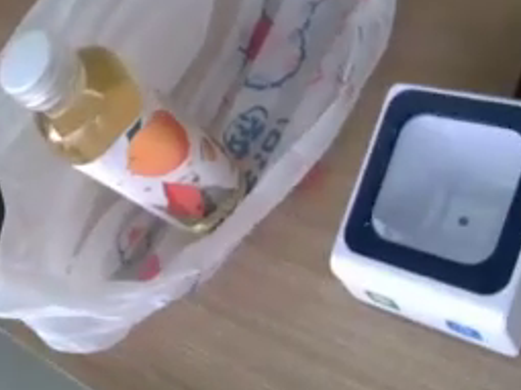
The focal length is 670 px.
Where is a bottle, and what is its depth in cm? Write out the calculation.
Pixel: (107, 123)
Endpoints: (83, 170), (150, 93)
Apparent size = √((150 − 83)² + (170 − 93)²) = 102 px
True size ≈ 5.7 cm
Distance = focal length × true size ÷ apparent size = 670 × 5.7 ÷ 102 = 37.4 cm
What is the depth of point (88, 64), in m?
0.358
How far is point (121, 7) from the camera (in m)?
0.457
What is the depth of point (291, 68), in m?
0.480
